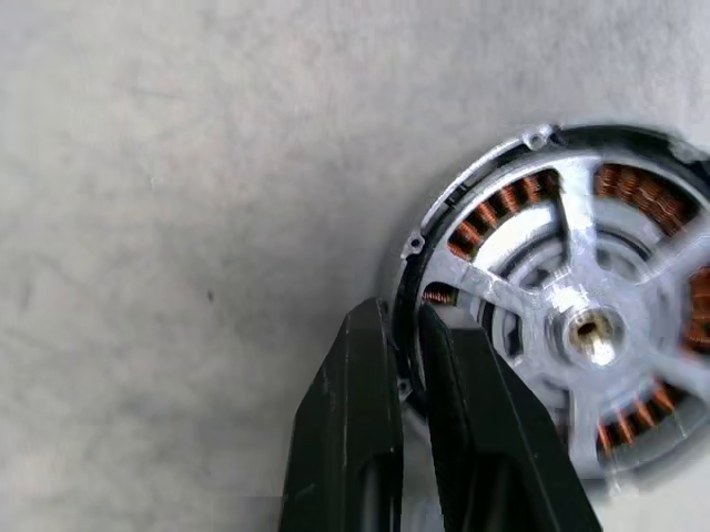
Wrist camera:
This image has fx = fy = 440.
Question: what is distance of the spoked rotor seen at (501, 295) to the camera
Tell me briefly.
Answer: The spoked rotor seen at (501, 295) is at a depth of 0.100 m.

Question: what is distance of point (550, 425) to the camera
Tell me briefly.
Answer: Point (550, 425) is at a depth of 0.065 m.

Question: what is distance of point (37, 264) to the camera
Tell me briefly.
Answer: Point (37, 264) is at a depth of 0.090 m.

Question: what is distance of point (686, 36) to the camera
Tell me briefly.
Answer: Point (686, 36) is at a depth of 0.133 m.

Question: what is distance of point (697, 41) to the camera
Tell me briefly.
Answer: Point (697, 41) is at a depth of 0.134 m.

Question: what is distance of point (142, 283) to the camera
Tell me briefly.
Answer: Point (142, 283) is at a depth of 0.096 m.

